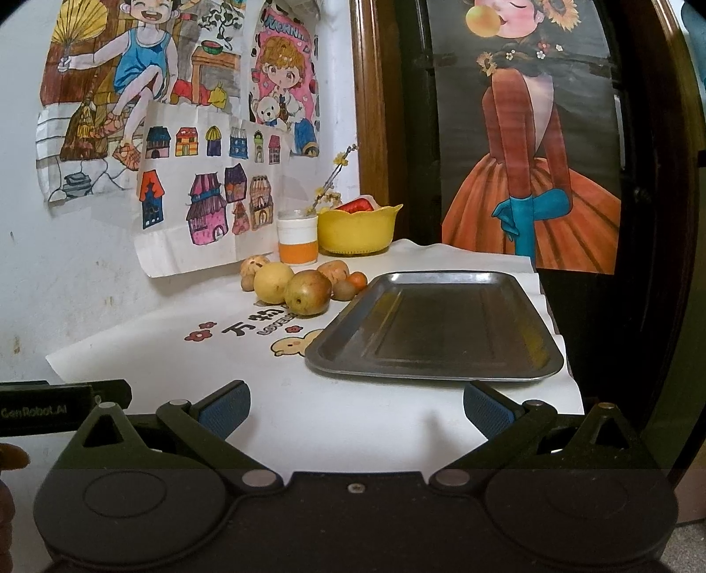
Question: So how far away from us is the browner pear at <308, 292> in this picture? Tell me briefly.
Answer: Maybe 353 mm.

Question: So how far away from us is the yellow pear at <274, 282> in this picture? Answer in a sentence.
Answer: The depth is 398 mm.

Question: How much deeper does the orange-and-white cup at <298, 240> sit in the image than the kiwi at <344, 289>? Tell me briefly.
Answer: About 196 mm further away.

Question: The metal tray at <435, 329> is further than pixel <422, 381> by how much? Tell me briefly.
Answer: Roughly 88 mm.

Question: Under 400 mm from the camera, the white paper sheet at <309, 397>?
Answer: Yes

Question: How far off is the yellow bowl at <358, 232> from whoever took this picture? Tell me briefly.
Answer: Depth: 651 mm.

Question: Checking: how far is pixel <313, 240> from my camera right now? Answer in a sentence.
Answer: I'd say 633 mm.

